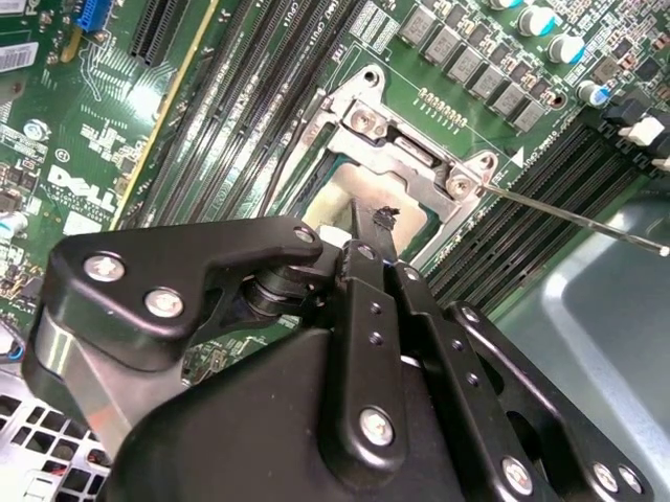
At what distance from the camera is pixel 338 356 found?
0.076 metres

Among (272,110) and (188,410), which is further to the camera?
(272,110)

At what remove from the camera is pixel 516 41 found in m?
0.140

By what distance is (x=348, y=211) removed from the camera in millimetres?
159

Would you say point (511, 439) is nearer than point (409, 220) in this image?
Yes

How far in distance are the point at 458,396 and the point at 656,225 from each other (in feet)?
0.459

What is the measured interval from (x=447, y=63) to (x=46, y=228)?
0.173m

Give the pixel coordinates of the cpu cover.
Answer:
(403,146)

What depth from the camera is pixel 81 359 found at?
0.213 feet

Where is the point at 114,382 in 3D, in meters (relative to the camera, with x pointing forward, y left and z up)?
(0.063, 0.034, -0.021)

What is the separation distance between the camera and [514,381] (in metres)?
0.101

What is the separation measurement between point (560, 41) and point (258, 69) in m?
0.102

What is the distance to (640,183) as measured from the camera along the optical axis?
0.552ft

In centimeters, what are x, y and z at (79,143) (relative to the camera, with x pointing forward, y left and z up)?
(15.5, 9.6, 4.0)

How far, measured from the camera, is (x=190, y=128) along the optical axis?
151 millimetres

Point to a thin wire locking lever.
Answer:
[586, 222]

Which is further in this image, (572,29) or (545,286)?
(545,286)

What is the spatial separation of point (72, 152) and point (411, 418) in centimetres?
15.5

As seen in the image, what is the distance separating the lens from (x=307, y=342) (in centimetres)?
8.3
